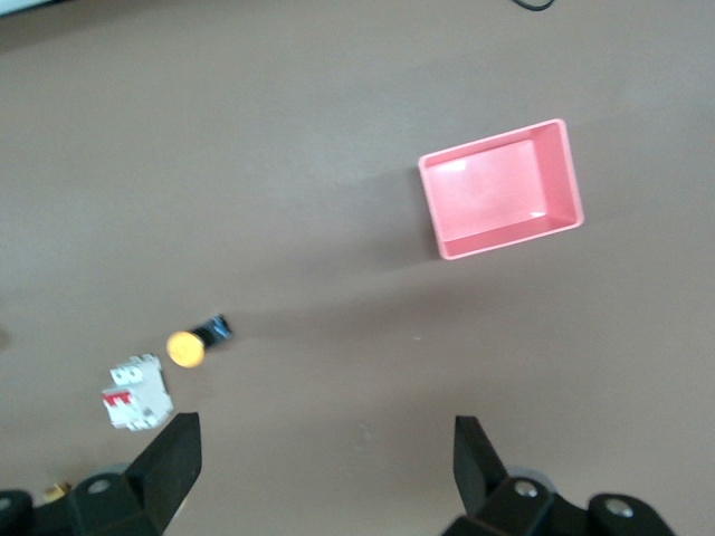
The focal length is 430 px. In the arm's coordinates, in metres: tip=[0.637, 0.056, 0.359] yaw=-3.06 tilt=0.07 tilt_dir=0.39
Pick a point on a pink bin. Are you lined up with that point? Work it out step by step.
Pink bin: pixel (499, 190)
Going straight down, the gripper lands at: (367, 278)
Offset right in the image: about 0.155 m
Offset up in the image: about 0.102 m
Image right, in the arm's axes = (cos(yaw), sin(yaw)) = (cos(-3.06), sin(-3.06)) = (-0.997, -0.082)
Image up, in the arm's axes = (-sin(yaw), cos(yaw)) = (0.082, -0.997)
Move = offset right * image right + offset up * image up = 0.155 * (-0.997, -0.082) + 0.102 * (0.082, -0.997) = (-0.146, -0.114) m
Goal = tip + move = (0.637, 0.056) + (-0.146, -0.114) = (0.491, -0.058) m
Distance to move = sqrt((-0.146)^2 + (-0.114)^2) = 0.185 m
Lined up (within 0.02 m)? 0.185 >= 0.02, so no
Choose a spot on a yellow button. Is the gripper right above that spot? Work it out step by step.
Yellow button: pixel (184, 346)
Going straight down, the gripper lands at: (367, 278)
Offset right in the image: about -0.197 m
Offset up in the image: about -0.062 m
Image right, in the arm's axes = (cos(yaw), sin(yaw)) = (cos(-3.06), sin(-3.06)) = (-0.997, -0.082)
Image up, in the arm's axes = (-sin(yaw), cos(yaw)) = (0.082, -0.997)
Move = offset right * image right + offset up * image up = -0.197 * (-0.997, -0.082) + (-0.062) * (0.082, -0.997) = (0.191, 0.078) m
Goal = tip + move = (0.637, 0.056) + (0.191, 0.078) = (0.828, 0.134) m
Distance to move = sqrt(0.191^2 + 0.078^2) = 0.206 m
Lined up (within 0.02 m)? 0.206 >= 0.02, so no
